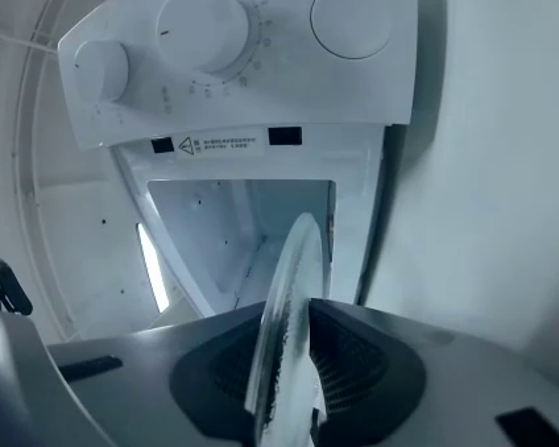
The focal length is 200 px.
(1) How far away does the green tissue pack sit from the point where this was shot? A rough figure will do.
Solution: I can't find the green tissue pack in this picture.
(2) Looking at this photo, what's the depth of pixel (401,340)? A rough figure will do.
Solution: It's about 6 cm away.
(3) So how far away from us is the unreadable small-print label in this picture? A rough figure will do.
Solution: Roughly 13 cm from the viewpoint.
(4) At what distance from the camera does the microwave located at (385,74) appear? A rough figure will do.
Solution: The depth is 6 cm.
